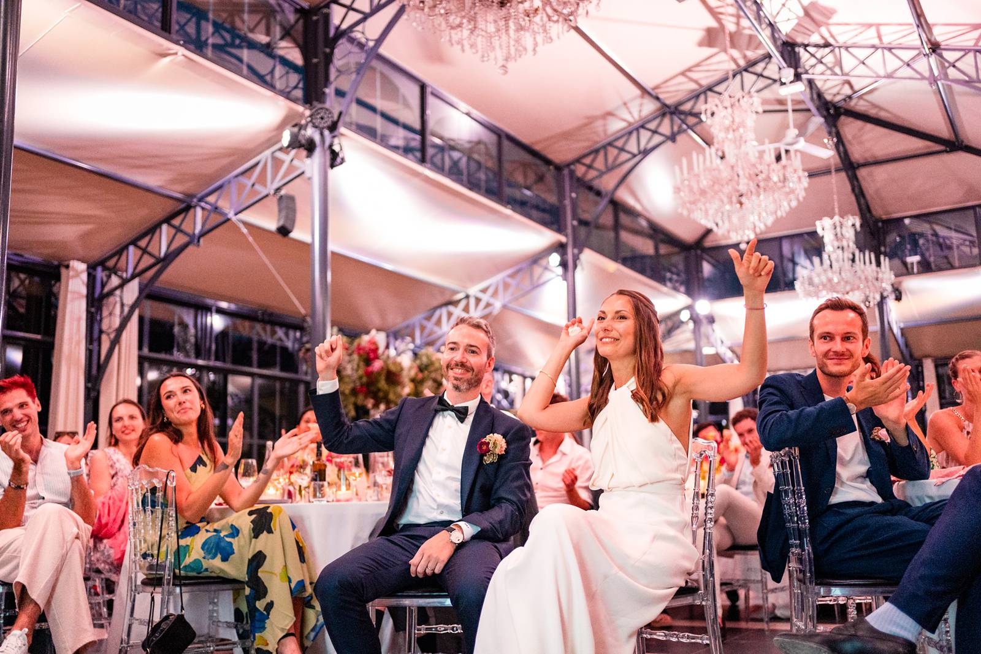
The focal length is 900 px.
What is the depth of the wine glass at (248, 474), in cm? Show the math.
Edges: (247, 458), (247, 487)
Actual span ≈ 14.1 cm
Span in pixels = 487 − 458 = 29 px
Distance from the camera = focal length × actual span / span in pixels = 900 × 14.1 / 29 = 437.6 cm
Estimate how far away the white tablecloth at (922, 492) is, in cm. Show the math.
Edges: (893, 487), (958, 483)
Actual span ≈ 22.3 cm
Span in pixels = √((958 − 893)² + (487 − 483)²) = 65 px
Distance from the camera = focal length × actual span / span in pixels = 900 × 22.3 / 65 = 308.8 cm
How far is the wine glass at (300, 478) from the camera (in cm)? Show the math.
Edges: (301, 460), (299, 501)
Actual span ≈ 21.0 cm
Span in pixels = √((301 − 299)² + (501 − 460)²) = 41 px
Distance from the camera = focal length × actual span / span in pixels = 900 × 21.0 / 41 = 461.0 cm
